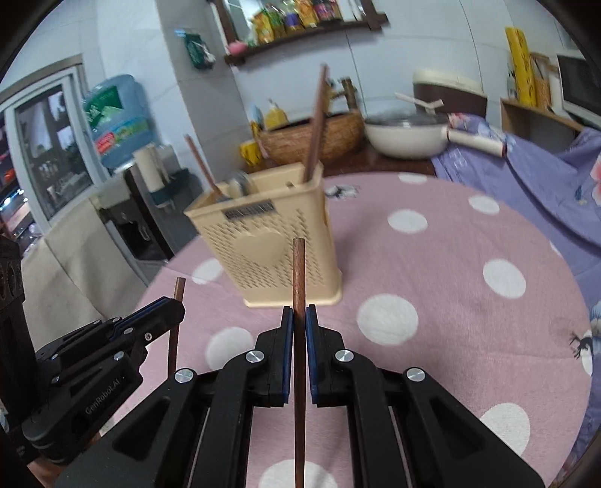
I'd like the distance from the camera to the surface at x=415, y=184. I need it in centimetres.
about 46.1 cm
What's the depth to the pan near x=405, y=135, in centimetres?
about 51.9 cm
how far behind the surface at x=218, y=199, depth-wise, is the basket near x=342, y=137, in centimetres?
about 38.1 cm
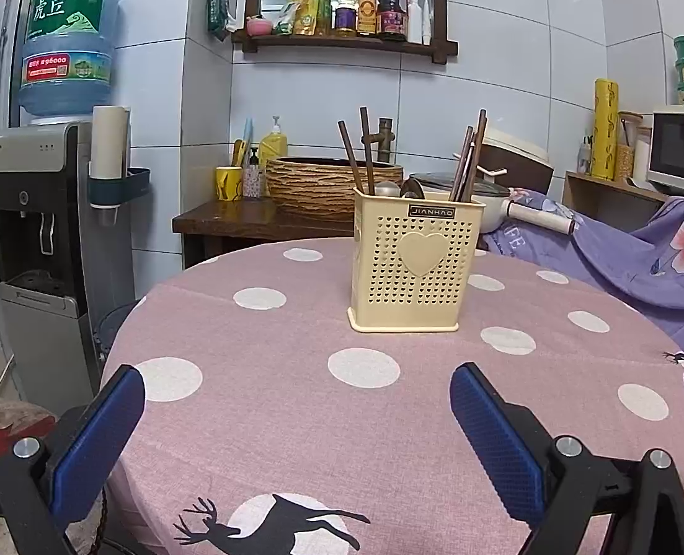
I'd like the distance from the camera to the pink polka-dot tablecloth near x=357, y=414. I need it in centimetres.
about 29.9 cm
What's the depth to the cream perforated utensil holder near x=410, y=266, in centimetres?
about 41.0 cm
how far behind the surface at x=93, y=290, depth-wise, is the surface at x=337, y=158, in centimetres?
about 47.3 cm
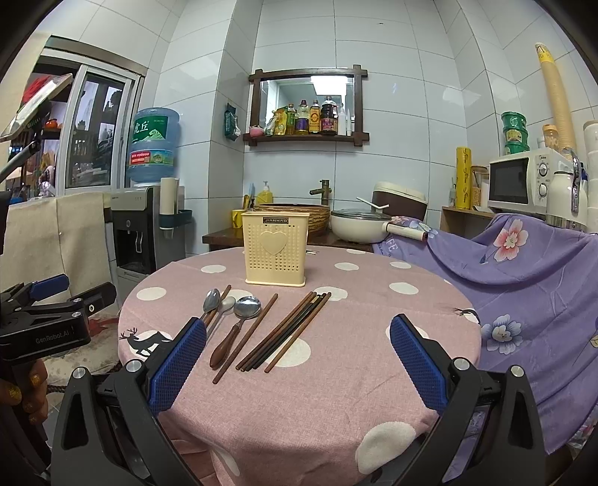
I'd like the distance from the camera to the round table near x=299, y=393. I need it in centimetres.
about 20.6 cm
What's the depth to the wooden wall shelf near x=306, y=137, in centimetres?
about 122.0 cm
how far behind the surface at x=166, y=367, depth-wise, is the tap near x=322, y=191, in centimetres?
about 118.3 cm
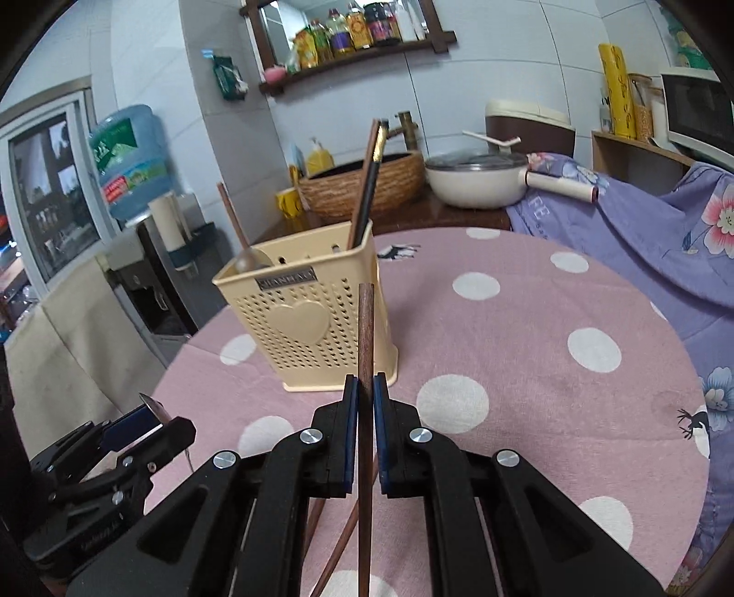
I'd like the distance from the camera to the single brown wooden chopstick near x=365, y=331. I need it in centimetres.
about 13.3 cm
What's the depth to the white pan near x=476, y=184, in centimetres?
about 56.1 cm
